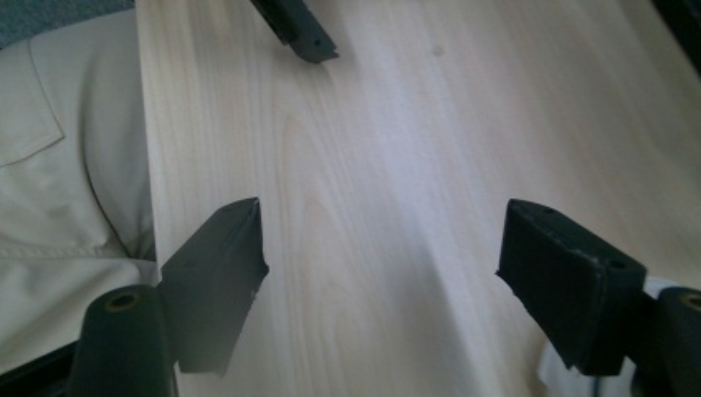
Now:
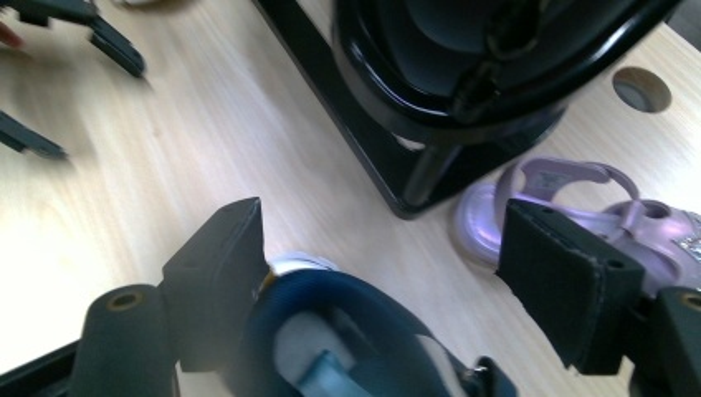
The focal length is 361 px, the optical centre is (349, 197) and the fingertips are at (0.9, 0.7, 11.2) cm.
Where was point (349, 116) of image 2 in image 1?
out of view
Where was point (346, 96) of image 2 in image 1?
out of view
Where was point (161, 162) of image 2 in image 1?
[441, 93]
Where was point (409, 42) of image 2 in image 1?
out of view
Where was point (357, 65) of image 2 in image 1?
out of view
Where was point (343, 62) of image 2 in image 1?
out of view
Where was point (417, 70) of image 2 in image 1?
out of view
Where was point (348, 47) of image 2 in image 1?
out of view
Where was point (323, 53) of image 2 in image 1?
out of view
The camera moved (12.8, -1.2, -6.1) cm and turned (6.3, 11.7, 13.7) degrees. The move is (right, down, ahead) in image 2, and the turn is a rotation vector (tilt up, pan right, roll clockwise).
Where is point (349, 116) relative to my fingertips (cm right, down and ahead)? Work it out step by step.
Match in image 1: out of view, so can't triangulate
Estimated depth ~ 25.7 cm
Right of the camera = (x - centre x) * depth / focal length = (349 - 349) * 25.7 / 361 = 0.0 cm
Down from the camera = (y - centre y) * depth / focal length = (116 - 197) * 25.7 / 361 = -5.8 cm
From the fingertips = (right, down, depth) - fingertips = (0.0, -5.8, 25.7) - (0.9, 0.7, 11.2) = (-0.9, -6.5, 14.5) cm
Between the fingers? no
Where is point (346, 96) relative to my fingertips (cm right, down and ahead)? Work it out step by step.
Match in image 1: out of view, so can't triangulate
Estimated depth ~ 26.2 cm
Right of the camera = (x - centre x) * depth / focal length = (346 - 349) * 26.2 / 361 = -0.2 cm
Down from the camera = (y - centre y) * depth / focal length = (96 - 197) * 26.2 / 361 = -7.3 cm
From the fingertips = (right, down, depth) - fingertips = (-0.2, -7.3, 26.2) - (0.9, 0.7, 11.2) = (-1.1, -8.0, 15.0) cm
Between the fingers? no
